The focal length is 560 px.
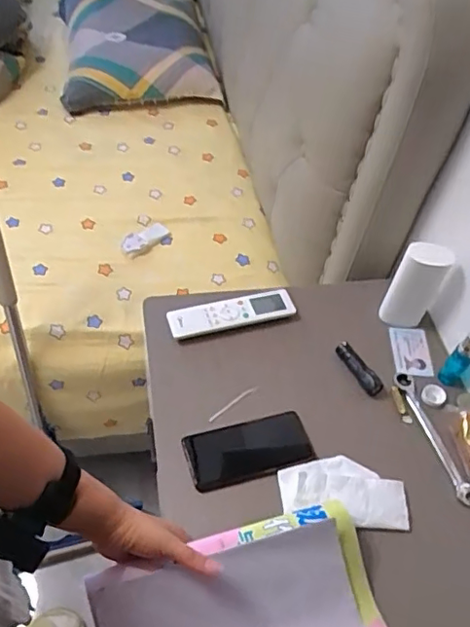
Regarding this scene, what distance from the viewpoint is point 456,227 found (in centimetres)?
82.4

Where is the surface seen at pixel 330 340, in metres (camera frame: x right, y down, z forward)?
(0.141, 0.041, 0.847)

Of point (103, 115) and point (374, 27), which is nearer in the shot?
point (374, 27)

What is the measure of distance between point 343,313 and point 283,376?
0.486ft

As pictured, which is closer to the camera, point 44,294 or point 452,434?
point 452,434

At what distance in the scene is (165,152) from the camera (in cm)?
139.1

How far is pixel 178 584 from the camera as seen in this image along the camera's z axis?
57.6cm

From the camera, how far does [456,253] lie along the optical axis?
0.828 metres

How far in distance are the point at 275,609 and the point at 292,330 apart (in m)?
0.397

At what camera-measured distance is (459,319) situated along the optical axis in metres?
0.834

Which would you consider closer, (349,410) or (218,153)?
(349,410)

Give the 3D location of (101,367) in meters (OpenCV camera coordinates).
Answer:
(-0.264, 0.107, 1.095)

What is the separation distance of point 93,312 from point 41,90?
0.753 m

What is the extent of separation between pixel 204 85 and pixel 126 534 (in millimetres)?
1209

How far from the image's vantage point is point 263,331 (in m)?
0.847

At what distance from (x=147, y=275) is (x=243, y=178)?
356 millimetres

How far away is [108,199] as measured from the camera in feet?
4.209

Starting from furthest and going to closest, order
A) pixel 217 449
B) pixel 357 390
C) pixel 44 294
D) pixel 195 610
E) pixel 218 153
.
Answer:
pixel 218 153 > pixel 44 294 > pixel 357 390 > pixel 217 449 > pixel 195 610

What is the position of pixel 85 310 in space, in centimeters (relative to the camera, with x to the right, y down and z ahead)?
(-30.0, -0.6, 111.3)

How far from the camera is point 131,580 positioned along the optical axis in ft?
1.852

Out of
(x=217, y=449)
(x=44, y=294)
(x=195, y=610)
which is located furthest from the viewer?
(x=44, y=294)

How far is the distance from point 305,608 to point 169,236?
0.842 metres

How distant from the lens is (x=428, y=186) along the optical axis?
0.860 meters
